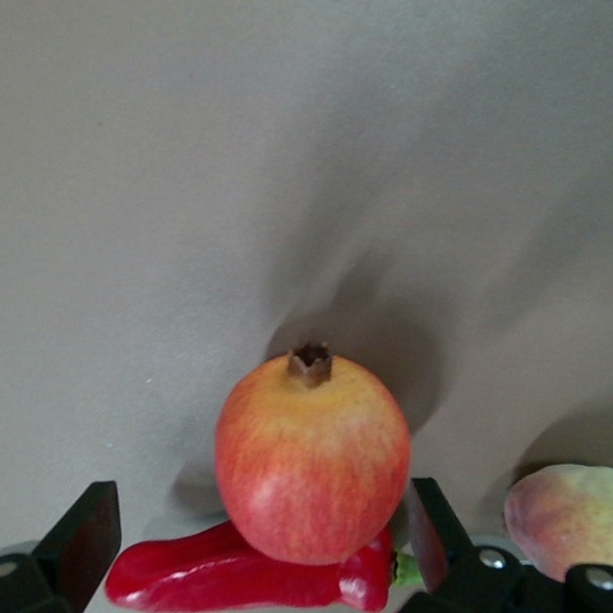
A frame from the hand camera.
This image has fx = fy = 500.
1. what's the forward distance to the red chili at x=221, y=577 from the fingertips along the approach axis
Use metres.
0.039
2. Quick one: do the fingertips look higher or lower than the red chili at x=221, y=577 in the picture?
Higher
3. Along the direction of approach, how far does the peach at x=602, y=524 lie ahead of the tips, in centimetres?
1.4
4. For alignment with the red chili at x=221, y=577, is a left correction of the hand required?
Yes
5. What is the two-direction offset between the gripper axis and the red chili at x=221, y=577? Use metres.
0.022 to the left and 0.060 down
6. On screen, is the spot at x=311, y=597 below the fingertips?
Yes
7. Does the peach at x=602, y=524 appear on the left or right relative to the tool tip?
right
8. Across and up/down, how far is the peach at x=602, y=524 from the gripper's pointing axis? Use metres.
0.124 to the right and 0.022 down
